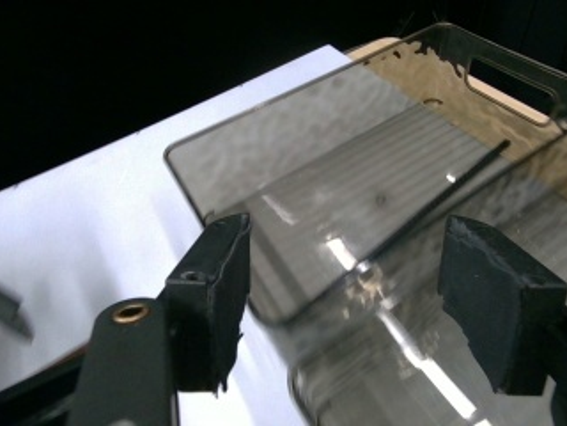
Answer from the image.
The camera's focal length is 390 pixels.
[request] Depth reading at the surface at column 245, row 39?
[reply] It's about 82.3 centimetres away.
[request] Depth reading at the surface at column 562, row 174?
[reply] It's about 26.5 centimetres away.
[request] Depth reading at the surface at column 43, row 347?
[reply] It's about 27.7 centimetres away.
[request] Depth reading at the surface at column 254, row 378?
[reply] It's about 23.6 centimetres away.
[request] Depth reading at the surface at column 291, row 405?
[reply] It's about 22.3 centimetres away.
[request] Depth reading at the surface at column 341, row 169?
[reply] It's about 33.2 centimetres away.
